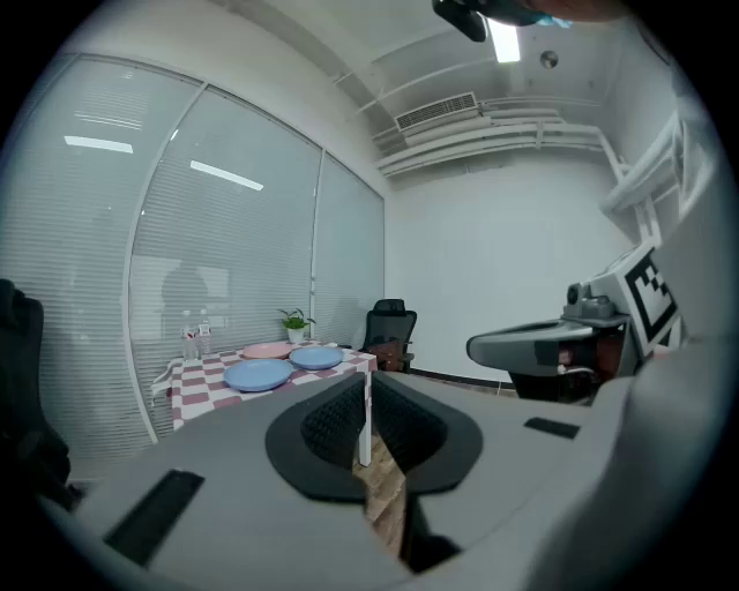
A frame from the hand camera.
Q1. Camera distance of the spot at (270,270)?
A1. That's 100.3 centimetres.

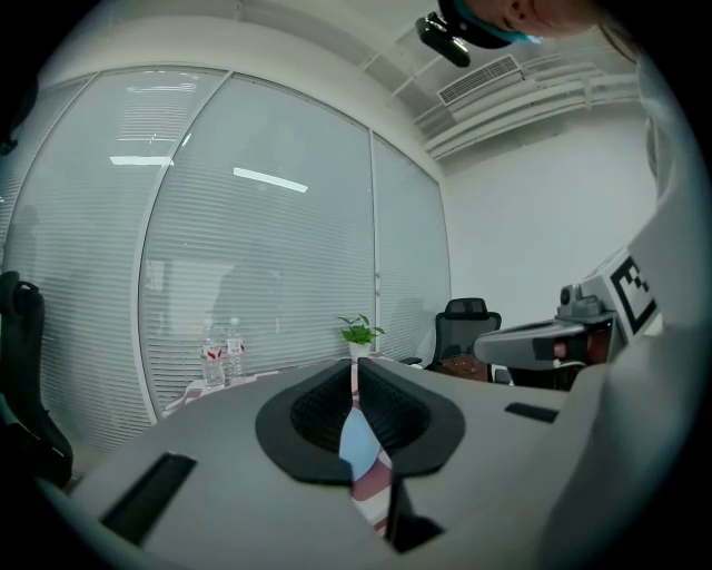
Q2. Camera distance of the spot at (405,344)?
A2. That's 111.5 centimetres.

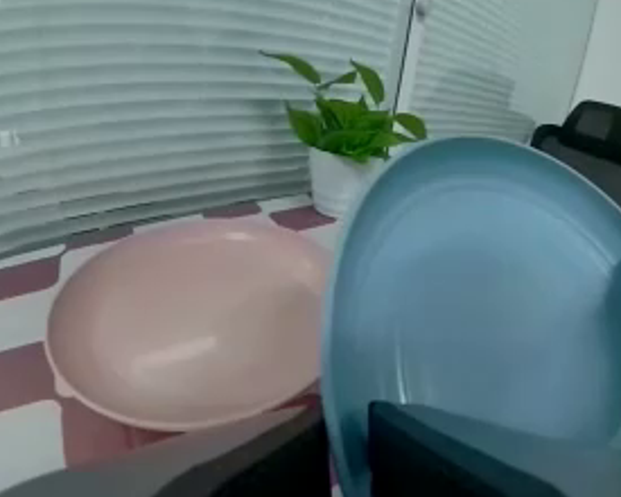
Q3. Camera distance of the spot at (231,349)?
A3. That's 26.1 centimetres.

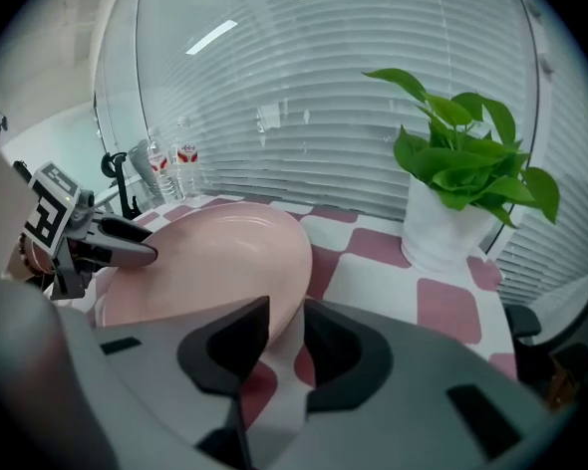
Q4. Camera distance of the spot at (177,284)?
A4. That's 14.9 centimetres.

